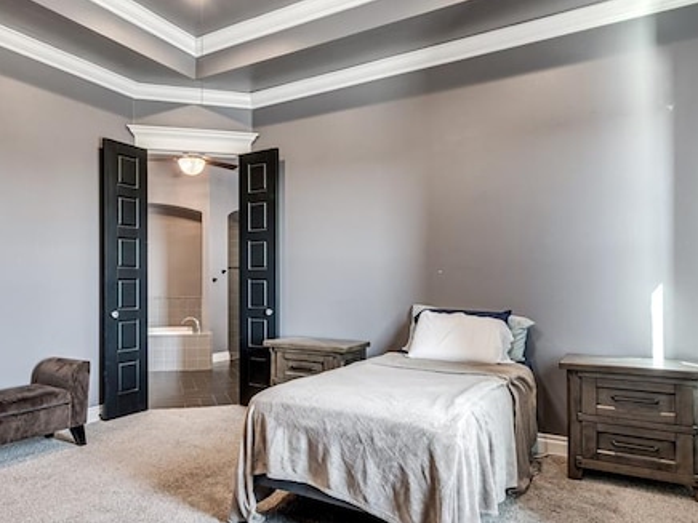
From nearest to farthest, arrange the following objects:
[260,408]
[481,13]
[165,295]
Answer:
[260,408] → [481,13] → [165,295]

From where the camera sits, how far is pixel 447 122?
427 centimetres

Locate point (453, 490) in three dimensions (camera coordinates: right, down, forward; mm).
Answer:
(398, 887, 2026)

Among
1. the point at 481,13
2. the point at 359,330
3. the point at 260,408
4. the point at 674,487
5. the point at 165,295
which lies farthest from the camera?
the point at 165,295

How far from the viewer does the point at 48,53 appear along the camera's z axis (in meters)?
3.98

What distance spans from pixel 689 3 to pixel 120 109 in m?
4.40

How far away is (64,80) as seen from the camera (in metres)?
4.18

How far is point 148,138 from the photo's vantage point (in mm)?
4895

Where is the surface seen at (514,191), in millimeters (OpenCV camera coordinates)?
(1198, -511, 3980)

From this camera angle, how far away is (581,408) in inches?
125

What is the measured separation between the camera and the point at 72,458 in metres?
3.31

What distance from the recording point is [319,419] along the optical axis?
2339 millimetres

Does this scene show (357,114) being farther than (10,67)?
Yes

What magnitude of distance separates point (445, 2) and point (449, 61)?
686 mm

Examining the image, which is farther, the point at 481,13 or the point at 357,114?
the point at 357,114

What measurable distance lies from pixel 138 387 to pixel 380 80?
352 cm

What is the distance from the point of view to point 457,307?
13.6 feet

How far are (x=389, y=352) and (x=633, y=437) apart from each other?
1690mm

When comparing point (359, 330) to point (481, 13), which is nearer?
point (481, 13)

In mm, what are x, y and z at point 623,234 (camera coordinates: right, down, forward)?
(1777, -171, 3614)

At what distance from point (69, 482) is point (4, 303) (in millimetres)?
1549

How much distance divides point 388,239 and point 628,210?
1736 millimetres

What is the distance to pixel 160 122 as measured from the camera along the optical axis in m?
4.97
